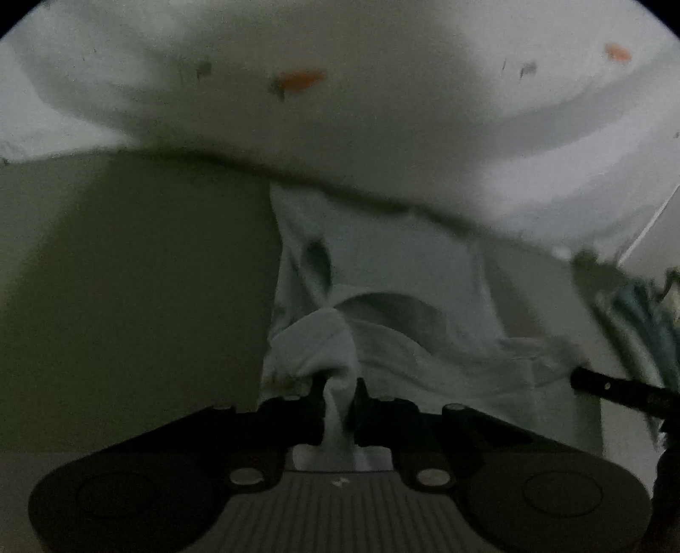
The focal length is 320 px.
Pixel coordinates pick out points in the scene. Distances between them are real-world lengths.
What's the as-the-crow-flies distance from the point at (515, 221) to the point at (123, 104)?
Approximately 72.0 cm.
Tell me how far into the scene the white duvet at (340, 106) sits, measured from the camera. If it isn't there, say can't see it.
Depth: 36.4 cm.
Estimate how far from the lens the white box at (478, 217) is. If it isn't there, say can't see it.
can't see it
